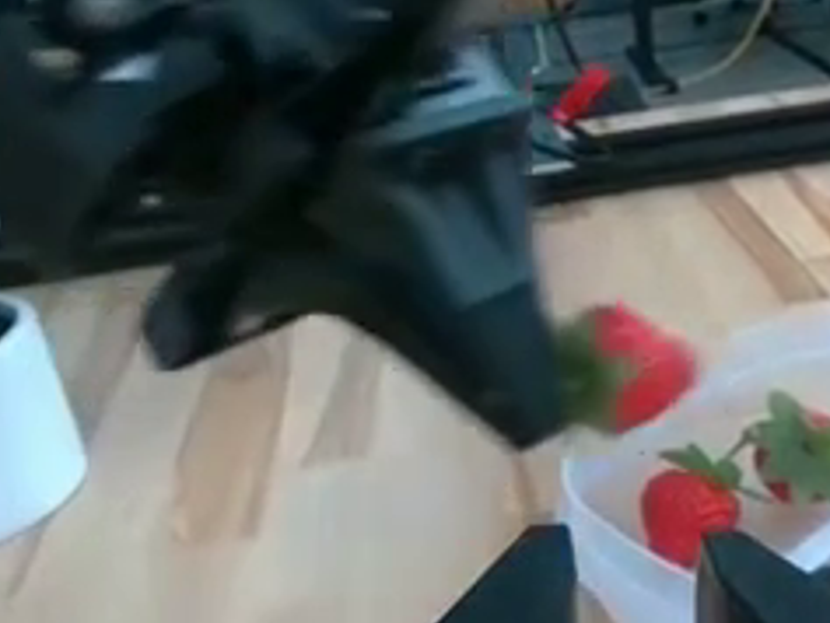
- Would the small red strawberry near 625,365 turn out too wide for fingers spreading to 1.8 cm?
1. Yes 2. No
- 1
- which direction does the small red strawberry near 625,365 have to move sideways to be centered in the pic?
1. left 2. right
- 1
